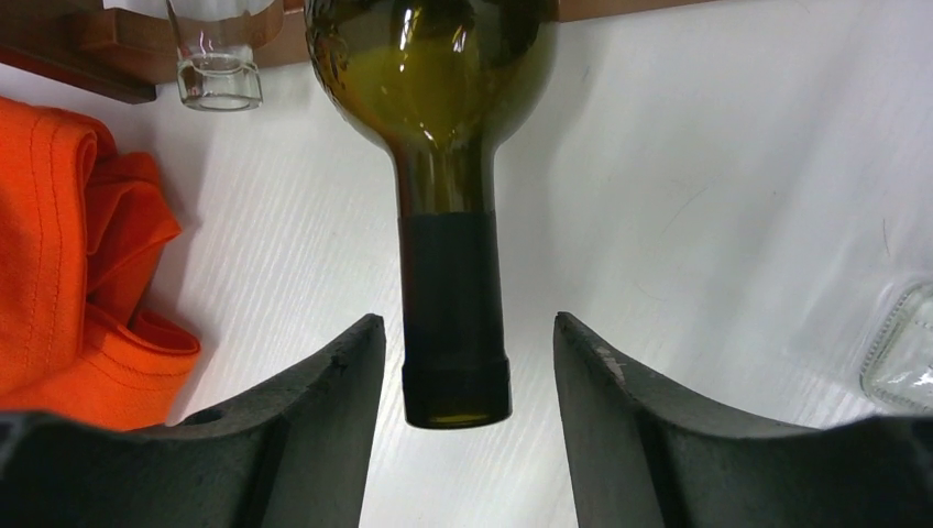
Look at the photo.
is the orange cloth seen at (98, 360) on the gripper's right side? no
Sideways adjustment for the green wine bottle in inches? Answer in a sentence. The left/right displacement of the green wine bottle relative to the tool tip is 0.3 inches to the left.
